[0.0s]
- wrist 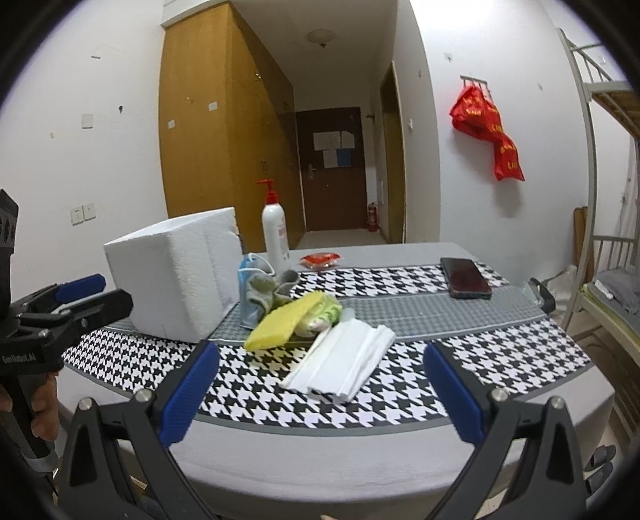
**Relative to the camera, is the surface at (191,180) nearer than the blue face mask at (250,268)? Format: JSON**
{"value": false}

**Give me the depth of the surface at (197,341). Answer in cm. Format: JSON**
{"value_cm": 30.3}

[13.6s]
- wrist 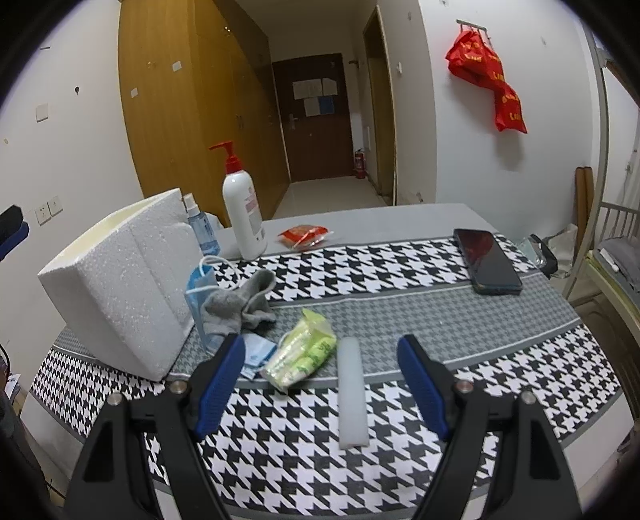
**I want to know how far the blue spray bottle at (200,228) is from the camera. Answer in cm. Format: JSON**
{"value_cm": 40.6}

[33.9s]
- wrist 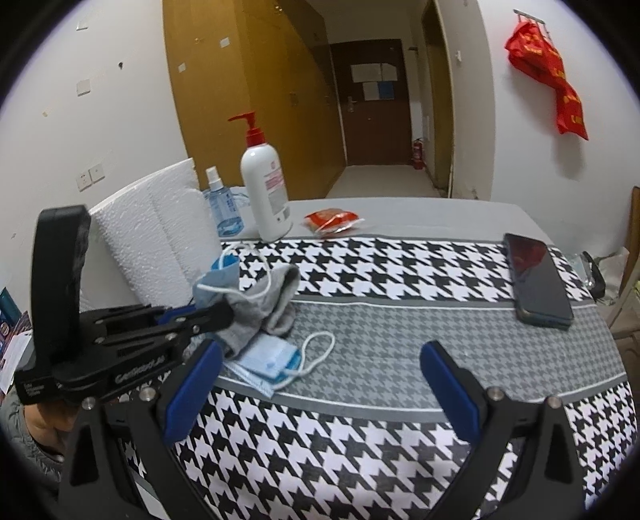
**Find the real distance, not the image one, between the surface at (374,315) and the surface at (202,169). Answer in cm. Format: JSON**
{"value_cm": 168.5}

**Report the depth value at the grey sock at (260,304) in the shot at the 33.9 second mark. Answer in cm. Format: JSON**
{"value_cm": 19.7}

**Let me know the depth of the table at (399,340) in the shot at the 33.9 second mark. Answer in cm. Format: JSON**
{"value_cm": 20.0}

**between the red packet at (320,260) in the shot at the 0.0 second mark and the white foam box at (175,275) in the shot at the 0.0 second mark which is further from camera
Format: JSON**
{"value": "red packet"}

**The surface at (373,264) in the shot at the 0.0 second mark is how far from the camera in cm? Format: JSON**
{"value_cm": 52.7}

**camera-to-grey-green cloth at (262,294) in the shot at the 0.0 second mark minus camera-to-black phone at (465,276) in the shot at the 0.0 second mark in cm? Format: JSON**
{"value_cm": -7.3}

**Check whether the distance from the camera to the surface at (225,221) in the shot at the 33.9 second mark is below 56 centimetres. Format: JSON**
{"value": true}

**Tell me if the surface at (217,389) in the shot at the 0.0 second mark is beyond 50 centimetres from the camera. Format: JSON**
{"value": false}

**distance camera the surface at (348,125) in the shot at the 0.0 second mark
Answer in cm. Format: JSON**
{"value_cm": 341.1}

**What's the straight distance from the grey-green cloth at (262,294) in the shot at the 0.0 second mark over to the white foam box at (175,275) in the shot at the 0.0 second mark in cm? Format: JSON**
{"value_cm": 12.1}

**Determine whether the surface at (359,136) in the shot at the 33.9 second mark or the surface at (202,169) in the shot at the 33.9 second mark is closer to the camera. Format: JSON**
{"value": "surface at (202,169) in the shot at the 33.9 second mark"}

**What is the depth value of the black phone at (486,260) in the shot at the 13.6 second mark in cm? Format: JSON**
{"value_cm": 29.9}

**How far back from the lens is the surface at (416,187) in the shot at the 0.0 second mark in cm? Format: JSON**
{"value_cm": 170.3}

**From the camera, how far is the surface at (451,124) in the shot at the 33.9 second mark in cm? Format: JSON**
{"value_cm": 193.5}

